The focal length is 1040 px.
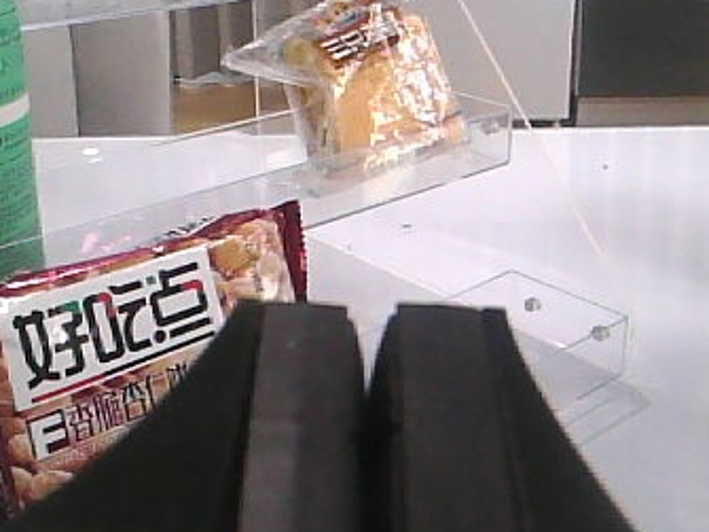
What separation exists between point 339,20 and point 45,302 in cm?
21.6

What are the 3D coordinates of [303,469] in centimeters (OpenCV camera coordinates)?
(-0.4, 1.6, 8.8)

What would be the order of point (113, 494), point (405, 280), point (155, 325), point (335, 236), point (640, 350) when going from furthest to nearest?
point (335, 236) → point (405, 280) → point (640, 350) → point (155, 325) → point (113, 494)

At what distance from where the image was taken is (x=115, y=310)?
0.368 m

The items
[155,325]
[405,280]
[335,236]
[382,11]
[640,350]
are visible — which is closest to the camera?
[155,325]

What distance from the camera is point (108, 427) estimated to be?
1.205ft

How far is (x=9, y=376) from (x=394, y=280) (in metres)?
0.337

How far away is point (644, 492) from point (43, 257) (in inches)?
10.51

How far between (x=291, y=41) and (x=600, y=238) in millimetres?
307

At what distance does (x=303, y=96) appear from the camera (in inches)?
20.22

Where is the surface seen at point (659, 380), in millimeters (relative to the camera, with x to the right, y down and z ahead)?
(156, 58, 541)

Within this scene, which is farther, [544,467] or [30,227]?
[30,227]

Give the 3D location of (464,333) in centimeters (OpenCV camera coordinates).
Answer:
(1.1, 0.7, 10.9)

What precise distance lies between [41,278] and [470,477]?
0.298 m

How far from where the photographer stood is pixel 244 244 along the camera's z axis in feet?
1.319

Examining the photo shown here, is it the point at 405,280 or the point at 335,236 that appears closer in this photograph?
the point at 405,280

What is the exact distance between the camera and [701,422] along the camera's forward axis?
504mm

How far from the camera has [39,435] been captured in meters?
0.353

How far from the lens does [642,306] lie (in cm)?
61.7

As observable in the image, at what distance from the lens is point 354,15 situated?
0.501m

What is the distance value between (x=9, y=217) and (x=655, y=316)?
14.80 inches

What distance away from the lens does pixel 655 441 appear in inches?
19.32

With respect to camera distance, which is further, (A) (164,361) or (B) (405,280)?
(B) (405,280)
